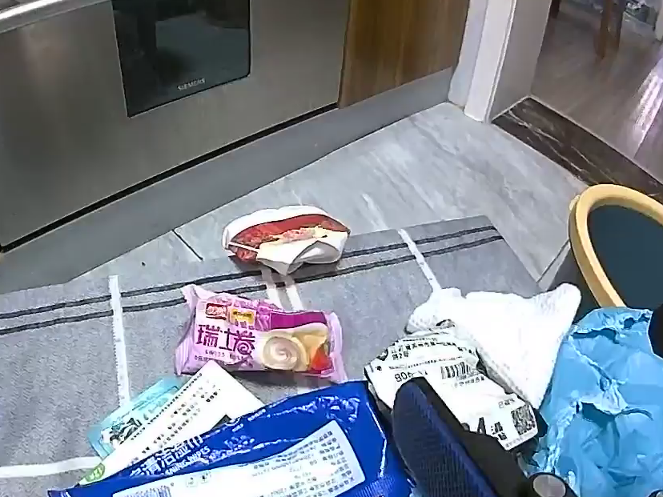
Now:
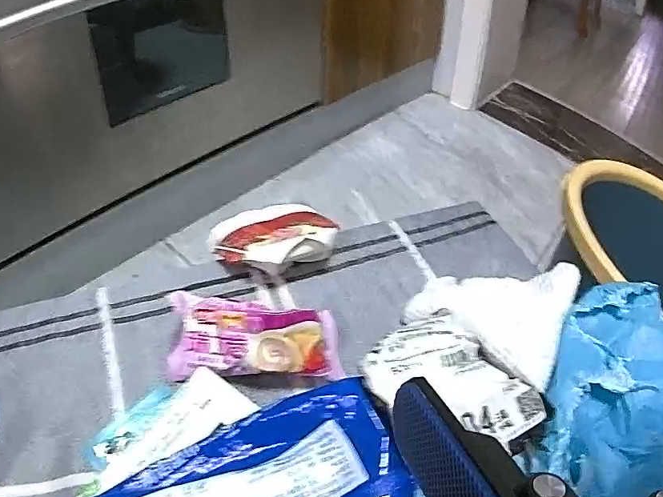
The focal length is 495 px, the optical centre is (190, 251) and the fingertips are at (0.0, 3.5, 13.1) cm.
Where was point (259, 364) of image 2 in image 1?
[266, 361]
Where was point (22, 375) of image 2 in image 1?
[30, 359]
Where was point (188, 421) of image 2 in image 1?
[194, 412]
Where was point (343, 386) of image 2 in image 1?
[346, 388]
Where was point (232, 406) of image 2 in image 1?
[238, 400]
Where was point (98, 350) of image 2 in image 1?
[107, 337]
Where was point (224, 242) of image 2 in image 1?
[237, 239]
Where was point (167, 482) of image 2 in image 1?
[171, 471]
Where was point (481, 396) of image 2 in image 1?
[478, 408]
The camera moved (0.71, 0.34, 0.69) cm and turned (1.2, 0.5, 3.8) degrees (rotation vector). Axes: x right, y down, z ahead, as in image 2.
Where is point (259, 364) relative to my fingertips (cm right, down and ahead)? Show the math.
In image 1: (266, 361)
Lens distortion: small
Without the rotation = (266, 361) rotated by (-1.2, -0.5, -3.8) degrees = (269, 367)
Shift in x = 269 - 259 = 10 px
Pixels from centre = 269 - 190 = 79 px
Depth = (focal length * move right - pixels from centre * move ahead) / shift = (495 * 0.71 - 79 * 0.69) / 10 = (351.45 - 54.51) / 10 = 296.94 / 10 = 29.7 cm
Right of the camera ~ 4.3 cm
Down from the camera ~ 7.0 cm
Offset = (right, down, depth) - fingertips = (4.3, 7.0, 29.7) - (0.0, 3.5, 13.1) = (4.3, 3.5, 16.6) cm
Between the fingers? no
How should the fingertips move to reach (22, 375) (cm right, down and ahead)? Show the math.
In image 1: (30, 359)
Lens distortion: too large to triangulate
Estimated depth ~ 32.6 cm
Right of the camera ~ -11.8 cm
Down from the camera ~ 8.8 cm
Offset = (right, down, depth) - fingertips = (-11.8, 8.8, 32.6) - (0.0, 3.5, 13.1) = (-11.8, 5.3, 19.5) cm
Between the fingers? no
